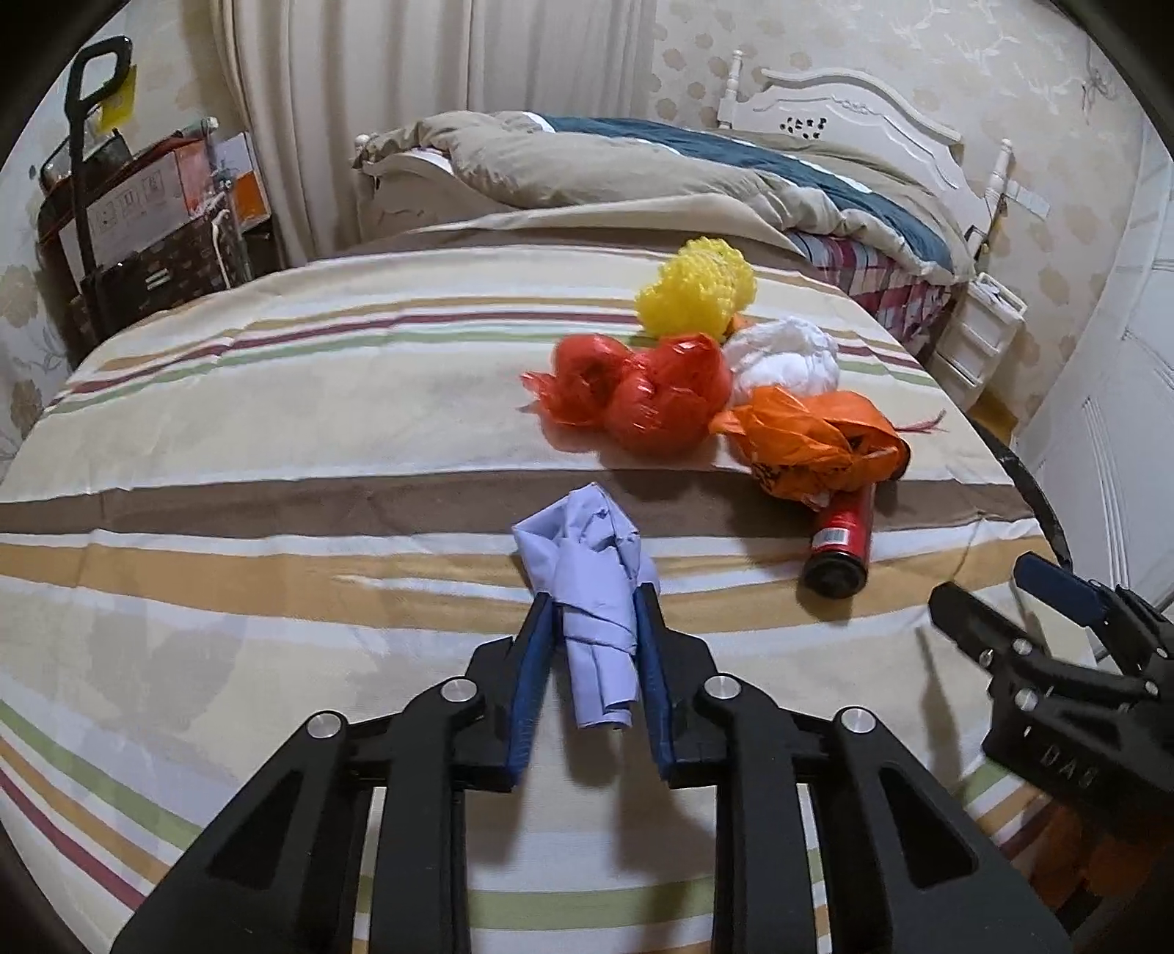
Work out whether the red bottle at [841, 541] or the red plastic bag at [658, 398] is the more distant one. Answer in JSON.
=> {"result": "red plastic bag"}
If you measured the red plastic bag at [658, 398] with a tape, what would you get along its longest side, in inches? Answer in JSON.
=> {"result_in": 3.0}
